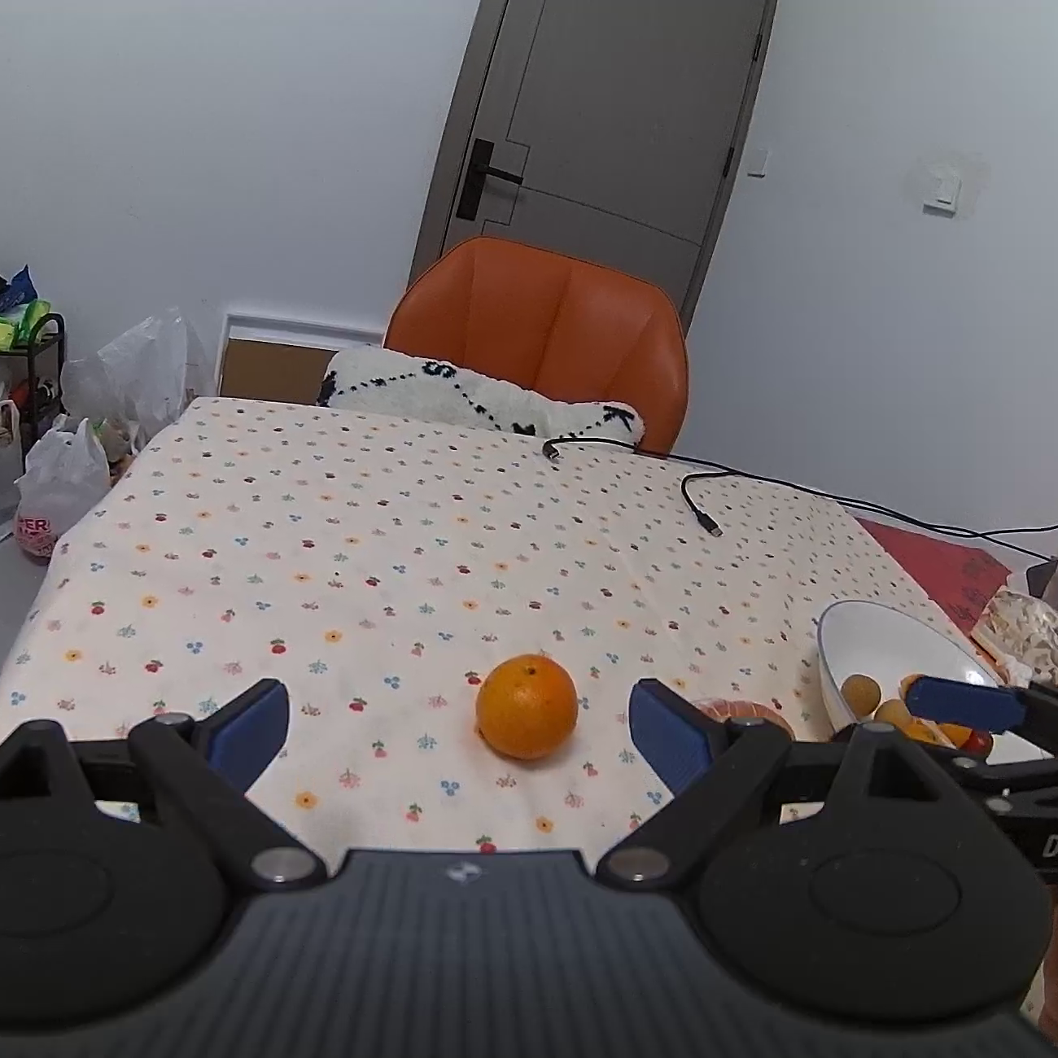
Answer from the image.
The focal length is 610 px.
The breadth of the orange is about 4.1cm.
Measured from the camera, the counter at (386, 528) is 36.4cm away.
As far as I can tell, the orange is 22.6cm from the camera.
